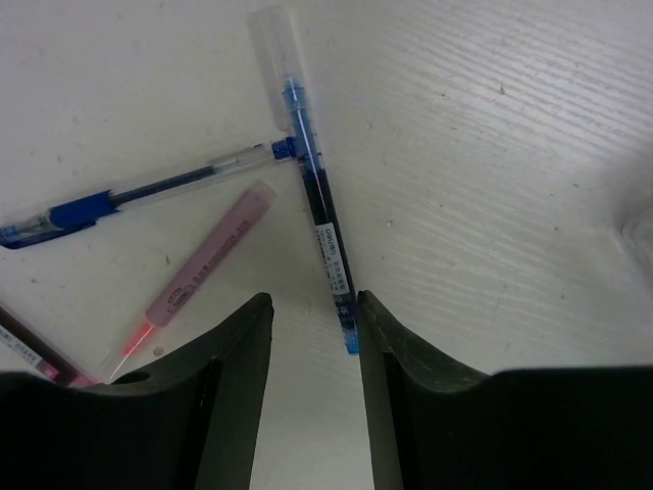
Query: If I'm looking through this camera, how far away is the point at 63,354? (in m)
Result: 0.203 meters
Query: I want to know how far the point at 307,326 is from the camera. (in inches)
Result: 7.1 inches
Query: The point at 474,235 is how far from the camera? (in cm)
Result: 16.2 centimeters
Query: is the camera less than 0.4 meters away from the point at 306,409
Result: Yes
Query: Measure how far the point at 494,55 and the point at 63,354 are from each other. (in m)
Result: 0.238 meters
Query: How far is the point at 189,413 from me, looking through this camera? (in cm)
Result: 6.2 centimeters
